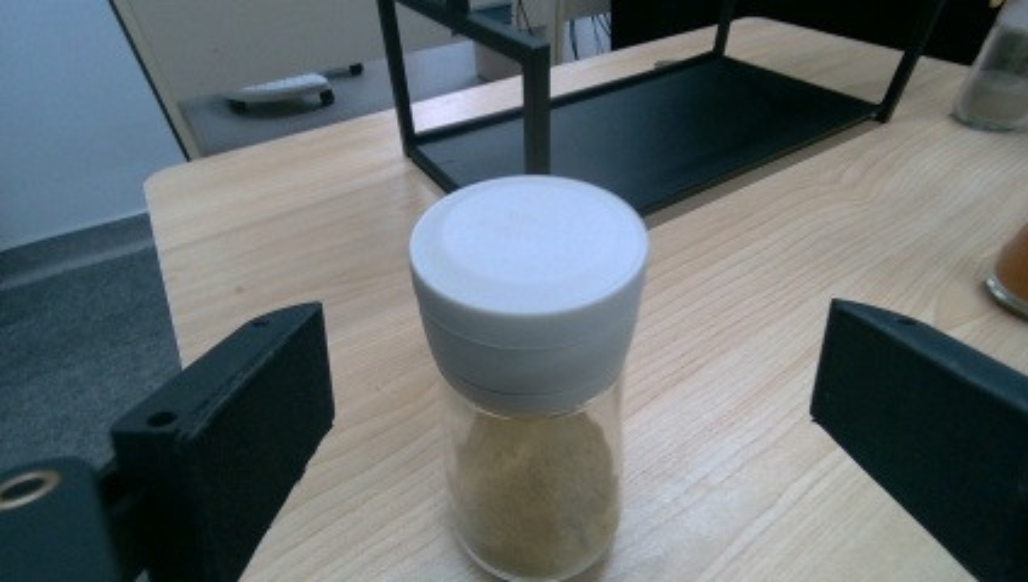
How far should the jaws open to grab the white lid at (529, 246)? 5.0 centimeters or so.
